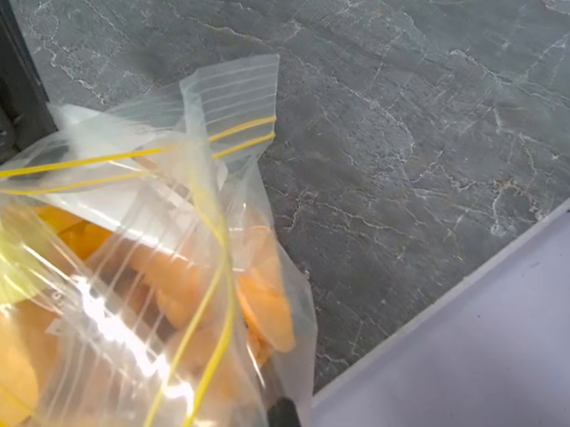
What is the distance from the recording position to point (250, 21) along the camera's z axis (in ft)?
0.920

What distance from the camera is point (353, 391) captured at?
0.572 feet

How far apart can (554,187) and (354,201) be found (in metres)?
0.087

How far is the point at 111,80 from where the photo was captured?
26.8 cm

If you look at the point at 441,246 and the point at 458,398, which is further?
the point at 441,246

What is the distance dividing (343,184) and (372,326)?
6.4cm

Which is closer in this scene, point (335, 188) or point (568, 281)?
point (568, 281)

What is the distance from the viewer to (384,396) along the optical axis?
0.173 meters

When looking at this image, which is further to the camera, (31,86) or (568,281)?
(568,281)

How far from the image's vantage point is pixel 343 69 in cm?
25.4

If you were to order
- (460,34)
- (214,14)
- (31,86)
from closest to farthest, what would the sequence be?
(31,86) < (460,34) < (214,14)

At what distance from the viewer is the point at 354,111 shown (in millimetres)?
238

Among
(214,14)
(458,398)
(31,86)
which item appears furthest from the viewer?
(214,14)

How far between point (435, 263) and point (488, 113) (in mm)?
84

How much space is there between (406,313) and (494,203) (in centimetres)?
6.3

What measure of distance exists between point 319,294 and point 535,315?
82mm

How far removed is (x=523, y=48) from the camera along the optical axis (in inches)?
9.79

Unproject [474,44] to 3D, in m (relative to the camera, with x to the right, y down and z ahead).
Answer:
(0.103, -0.088, 0.254)

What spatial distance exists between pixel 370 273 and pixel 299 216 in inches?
1.57

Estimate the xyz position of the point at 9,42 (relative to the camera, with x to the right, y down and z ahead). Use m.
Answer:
(-0.069, -0.040, 0.107)

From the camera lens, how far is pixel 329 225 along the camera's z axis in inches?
8.21

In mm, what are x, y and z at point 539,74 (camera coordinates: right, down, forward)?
(130, -67, 239)

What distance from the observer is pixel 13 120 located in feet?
0.388
